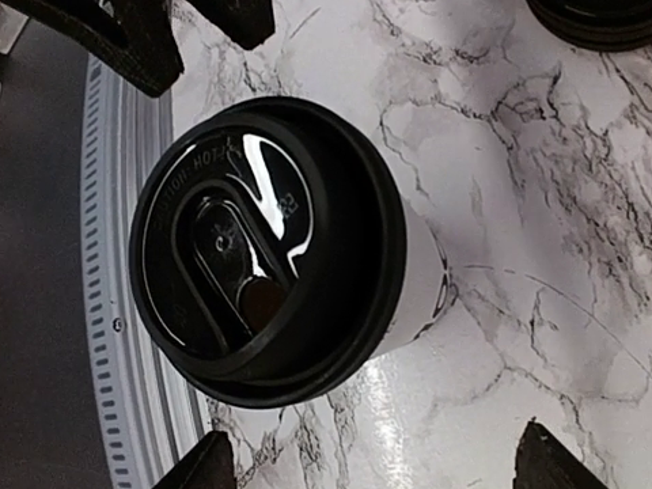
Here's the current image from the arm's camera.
1. With columns numbered from the left edge, is the column shift that would bring the marble to the centre negative or positive?
a. positive
b. negative
b. negative
2. From the camera's view, if the gripper moved a little rightward, would the space between it and the marble get larger or smaller?
a. larger
b. smaller
b. smaller
